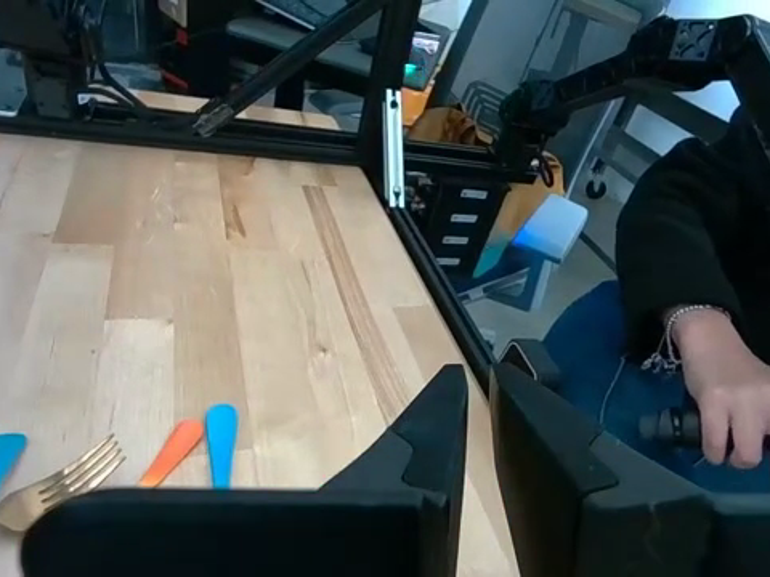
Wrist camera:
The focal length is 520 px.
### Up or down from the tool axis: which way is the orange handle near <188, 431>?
Go down.

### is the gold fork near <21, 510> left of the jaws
yes

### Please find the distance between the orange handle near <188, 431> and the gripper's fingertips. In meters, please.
Distance is 0.284 m.

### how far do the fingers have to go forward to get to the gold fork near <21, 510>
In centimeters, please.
About 11.8 cm.

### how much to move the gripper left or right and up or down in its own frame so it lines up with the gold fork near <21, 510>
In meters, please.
The gripper should go 0.224 m left and 0.144 m down.

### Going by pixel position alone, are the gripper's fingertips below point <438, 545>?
No.

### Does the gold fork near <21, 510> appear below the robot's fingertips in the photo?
Yes.

